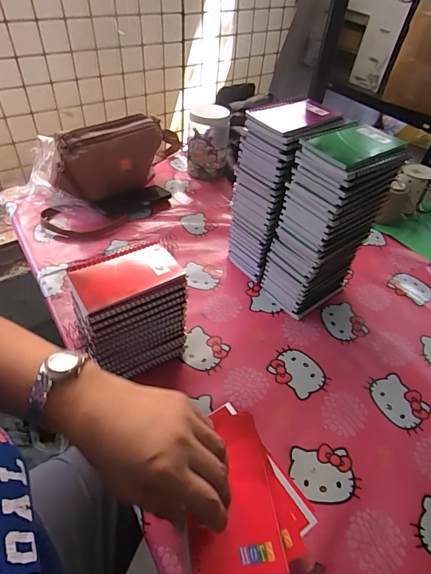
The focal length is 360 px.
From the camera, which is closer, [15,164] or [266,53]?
[15,164]

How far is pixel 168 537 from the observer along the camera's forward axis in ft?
1.31

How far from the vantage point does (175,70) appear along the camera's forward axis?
0.91 metres

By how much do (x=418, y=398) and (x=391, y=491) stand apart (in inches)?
5.92

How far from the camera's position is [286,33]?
1024mm

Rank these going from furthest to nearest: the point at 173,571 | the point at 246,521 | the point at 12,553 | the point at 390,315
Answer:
the point at 390,315, the point at 173,571, the point at 246,521, the point at 12,553

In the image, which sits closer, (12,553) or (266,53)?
(12,553)

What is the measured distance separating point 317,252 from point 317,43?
83.8 cm

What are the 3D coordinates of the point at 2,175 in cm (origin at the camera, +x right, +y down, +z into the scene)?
(-48.7, -25.4, 83.2)

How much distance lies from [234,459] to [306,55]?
116.7 cm

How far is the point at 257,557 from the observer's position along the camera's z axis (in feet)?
0.93

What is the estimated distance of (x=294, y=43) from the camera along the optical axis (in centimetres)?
108.5

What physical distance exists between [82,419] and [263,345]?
367mm

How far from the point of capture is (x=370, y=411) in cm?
52.0

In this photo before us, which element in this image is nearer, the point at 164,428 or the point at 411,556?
the point at 164,428

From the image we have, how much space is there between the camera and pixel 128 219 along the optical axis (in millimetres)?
804

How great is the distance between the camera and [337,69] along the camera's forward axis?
3.451ft

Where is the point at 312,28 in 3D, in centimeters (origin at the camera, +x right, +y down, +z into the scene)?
(27.1, -72.4, 101.8)

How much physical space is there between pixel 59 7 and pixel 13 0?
82 millimetres

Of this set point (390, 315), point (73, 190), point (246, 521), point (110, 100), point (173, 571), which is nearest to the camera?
point (246, 521)

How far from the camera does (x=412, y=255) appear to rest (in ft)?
2.48

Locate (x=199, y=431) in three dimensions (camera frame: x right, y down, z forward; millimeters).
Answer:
(-12, 112, 282)

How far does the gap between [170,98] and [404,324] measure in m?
0.78
